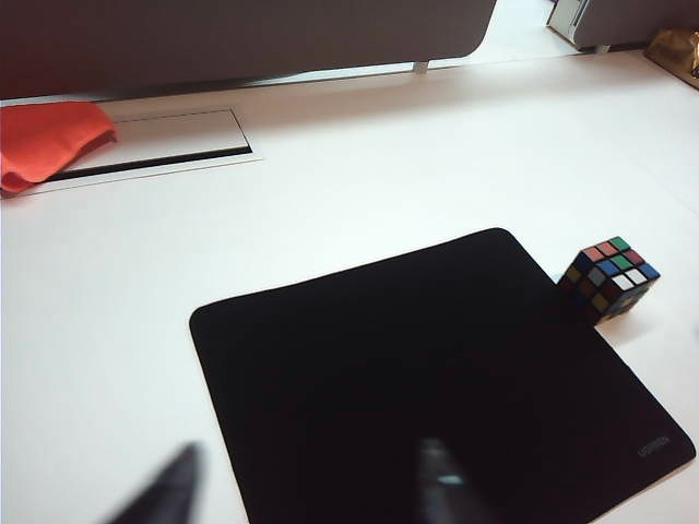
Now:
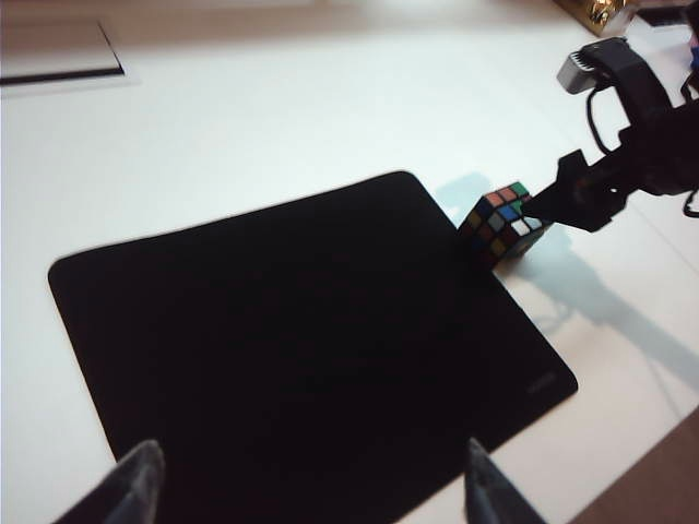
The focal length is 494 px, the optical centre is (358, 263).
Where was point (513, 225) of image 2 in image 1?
[615, 280]
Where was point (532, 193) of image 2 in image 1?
[634, 248]
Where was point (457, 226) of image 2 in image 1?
[555, 281]
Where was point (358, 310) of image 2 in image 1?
[457, 361]
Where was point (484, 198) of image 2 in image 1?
[582, 253]
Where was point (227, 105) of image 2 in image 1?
[336, 174]
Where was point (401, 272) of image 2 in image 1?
[499, 326]
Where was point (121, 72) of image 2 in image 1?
[250, 151]
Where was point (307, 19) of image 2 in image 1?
[406, 95]
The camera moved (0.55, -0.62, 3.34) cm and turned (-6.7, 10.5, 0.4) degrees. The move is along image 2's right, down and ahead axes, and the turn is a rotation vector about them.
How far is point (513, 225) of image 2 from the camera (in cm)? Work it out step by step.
In image 1: (615, 280)
Lens distortion: small
With the camera's turn undone = (615, 280) rotated by (6.7, -10.5, -0.4) degrees = (509, 221)
Disparity in x = 509 − 513 = -4 px, too small to triangulate
Depth ≈ 47.0 cm
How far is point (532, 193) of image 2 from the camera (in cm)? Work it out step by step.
In image 1: (634, 248)
Lens distortion: small
With the camera's turn undone = (634, 248) rotated by (6.7, -10.5, -0.4) degrees = (527, 192)
Disparity in x = 527 − 532 = -5 px, too small to triangulate
Depth ≈ 60.2 cm
